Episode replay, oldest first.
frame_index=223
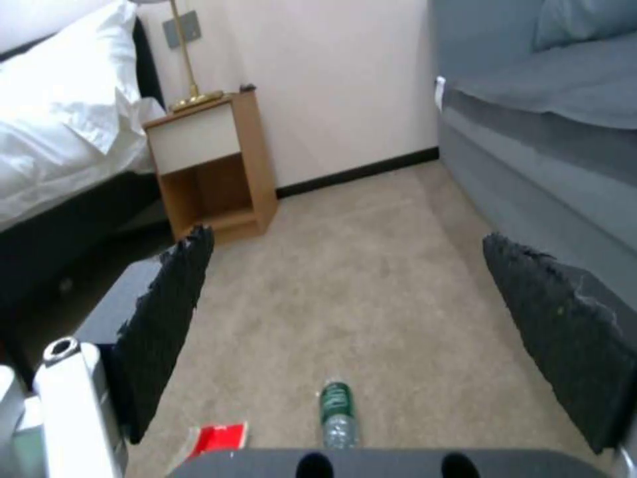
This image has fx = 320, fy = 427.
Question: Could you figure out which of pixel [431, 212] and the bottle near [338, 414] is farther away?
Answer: pixel [431, 212]

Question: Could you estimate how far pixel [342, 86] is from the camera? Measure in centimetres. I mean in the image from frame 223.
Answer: 153.9

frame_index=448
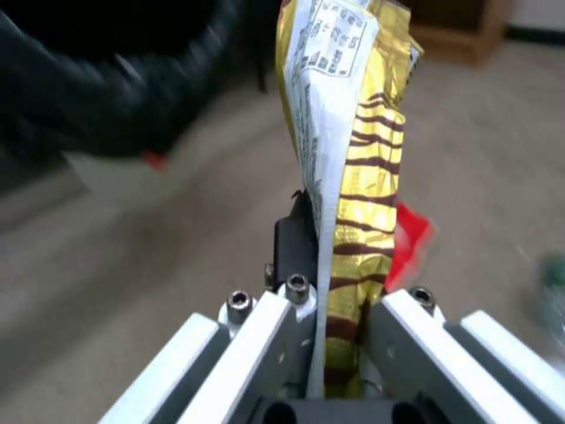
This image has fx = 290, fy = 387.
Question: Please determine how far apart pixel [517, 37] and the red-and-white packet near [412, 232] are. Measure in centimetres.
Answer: 124.3

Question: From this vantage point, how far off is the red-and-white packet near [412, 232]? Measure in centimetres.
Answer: 47.5

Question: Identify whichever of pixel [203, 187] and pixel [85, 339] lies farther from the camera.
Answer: pixel [203, 187]

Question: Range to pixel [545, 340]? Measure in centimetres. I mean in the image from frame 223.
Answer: 9.0

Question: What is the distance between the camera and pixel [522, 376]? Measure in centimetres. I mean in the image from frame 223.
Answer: 53.7

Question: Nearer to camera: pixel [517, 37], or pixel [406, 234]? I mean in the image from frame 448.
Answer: pixel [406, 234]

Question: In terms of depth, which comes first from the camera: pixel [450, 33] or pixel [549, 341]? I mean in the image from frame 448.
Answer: pixel [549, 341]

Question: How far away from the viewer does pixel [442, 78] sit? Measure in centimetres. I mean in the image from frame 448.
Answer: 104.1

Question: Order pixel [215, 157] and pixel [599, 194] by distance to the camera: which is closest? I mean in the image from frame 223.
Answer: pixel [599, 194]

